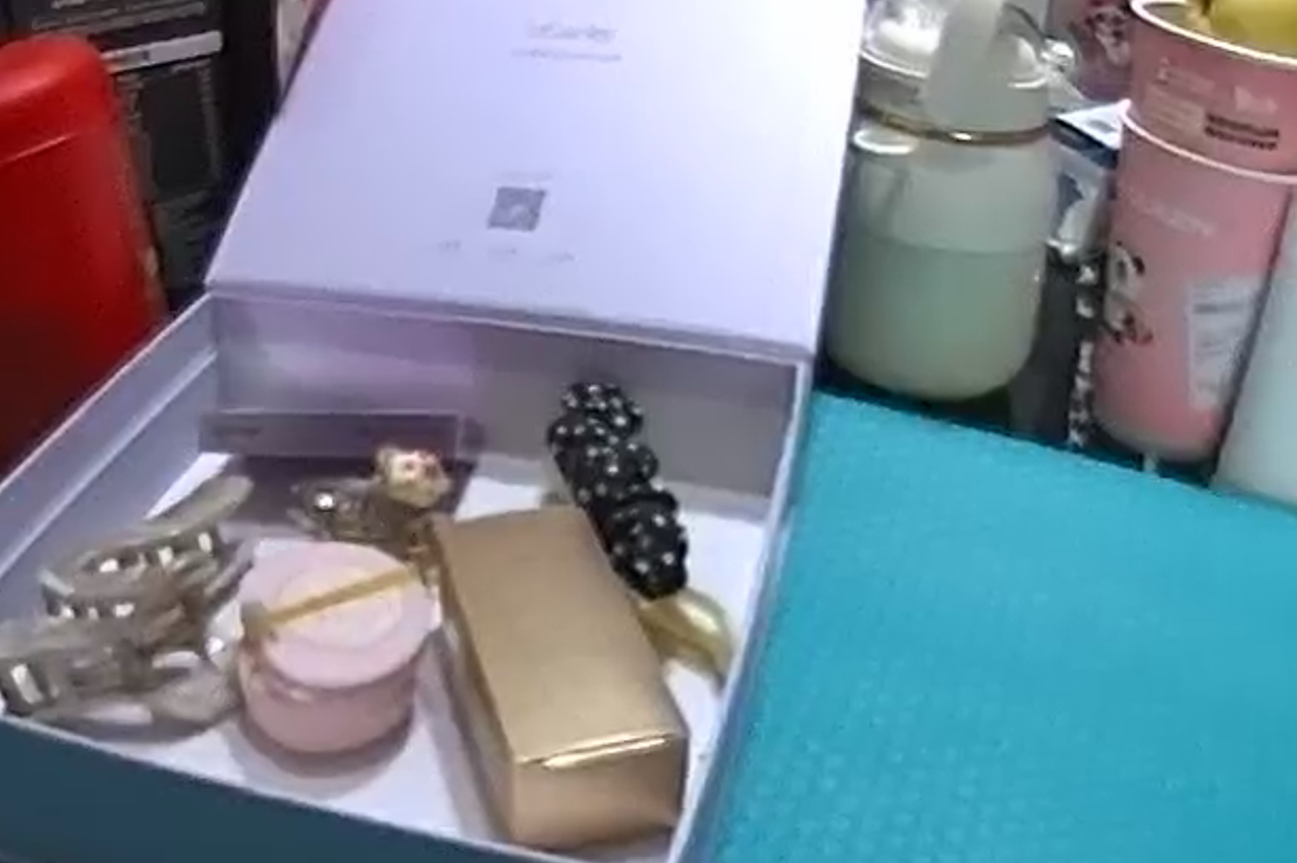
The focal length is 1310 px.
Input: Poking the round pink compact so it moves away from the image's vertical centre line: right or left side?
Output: right
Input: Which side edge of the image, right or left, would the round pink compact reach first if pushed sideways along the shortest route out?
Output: left
